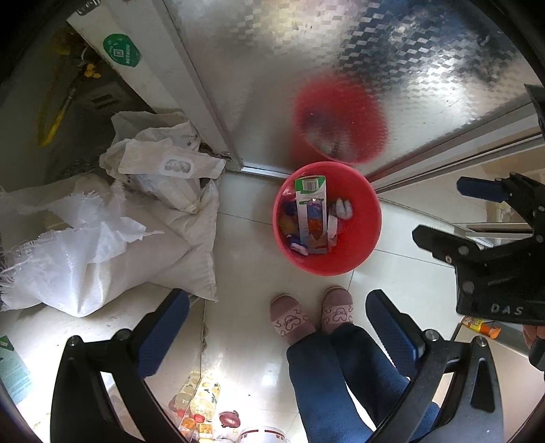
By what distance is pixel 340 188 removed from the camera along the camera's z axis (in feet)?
1.508

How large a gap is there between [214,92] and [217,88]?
0.012 m

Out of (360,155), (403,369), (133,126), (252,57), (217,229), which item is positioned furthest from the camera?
(217,229)

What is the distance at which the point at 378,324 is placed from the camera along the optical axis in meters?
0.092

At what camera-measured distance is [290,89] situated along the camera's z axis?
0.682 feet

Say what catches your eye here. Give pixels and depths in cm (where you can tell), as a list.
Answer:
- pale grey wad (342, 209): 47.4 cm
- upright green-and-white carton (310, 204): 45.1 cm
- crumpled white plastic bag (164, 167): 33.7 cm
- patterned metal panel (341, 51)

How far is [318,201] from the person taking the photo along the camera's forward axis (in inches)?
17.64

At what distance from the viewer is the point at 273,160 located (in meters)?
0.488

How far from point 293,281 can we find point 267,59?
1.873 feet

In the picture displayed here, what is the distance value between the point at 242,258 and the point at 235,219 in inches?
4.57

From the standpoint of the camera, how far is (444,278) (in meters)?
0.652

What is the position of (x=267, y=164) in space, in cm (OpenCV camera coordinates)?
(-2.0, -17.1, 53.0)

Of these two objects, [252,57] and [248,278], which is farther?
[248,278]

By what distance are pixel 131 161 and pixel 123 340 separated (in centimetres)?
31.5

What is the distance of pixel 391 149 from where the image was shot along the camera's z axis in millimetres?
291

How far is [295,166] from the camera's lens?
1.641ft

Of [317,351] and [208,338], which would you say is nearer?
[317,351]

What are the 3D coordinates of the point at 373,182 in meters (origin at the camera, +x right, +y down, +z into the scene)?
(0.242, -0.115, 0.463)
